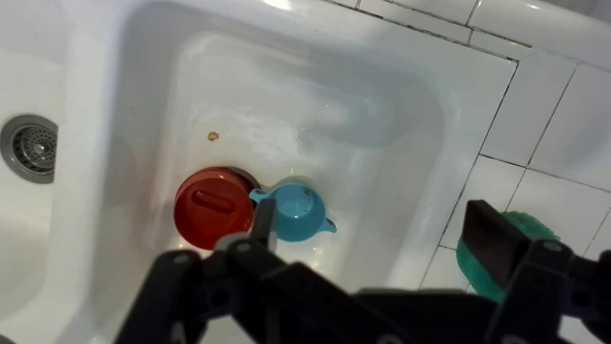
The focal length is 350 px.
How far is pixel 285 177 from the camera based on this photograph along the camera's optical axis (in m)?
0.58

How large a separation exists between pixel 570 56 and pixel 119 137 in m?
0.49

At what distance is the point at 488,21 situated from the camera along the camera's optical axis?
33.2cm

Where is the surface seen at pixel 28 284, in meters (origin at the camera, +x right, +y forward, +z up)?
(-0.428, 0.539, -0.170)

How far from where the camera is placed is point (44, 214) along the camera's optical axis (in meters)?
0.61

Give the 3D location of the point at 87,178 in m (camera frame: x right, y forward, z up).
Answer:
(-0.250, 0.398, -0.007)

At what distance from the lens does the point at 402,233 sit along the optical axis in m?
0.42

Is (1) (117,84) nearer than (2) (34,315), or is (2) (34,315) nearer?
(1) (117,84)

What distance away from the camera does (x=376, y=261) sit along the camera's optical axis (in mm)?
498

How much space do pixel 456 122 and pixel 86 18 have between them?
383 mm

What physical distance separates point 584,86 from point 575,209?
13.5 cm

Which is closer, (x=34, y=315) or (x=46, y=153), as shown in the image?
(x=34, y=315)

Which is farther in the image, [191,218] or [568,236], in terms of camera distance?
[191,218]

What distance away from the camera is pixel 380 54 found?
34.2 centimetres

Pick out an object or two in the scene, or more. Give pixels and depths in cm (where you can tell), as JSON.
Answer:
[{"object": "blue cup", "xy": [298, 212], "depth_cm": 59.4}, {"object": "red cup", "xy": [214, 209], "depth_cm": 58.3}, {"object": "sponge", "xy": [479, 277]}]

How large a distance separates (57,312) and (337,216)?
0.41m

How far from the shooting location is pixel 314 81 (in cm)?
52.4

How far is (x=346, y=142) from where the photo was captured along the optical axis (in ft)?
1.83
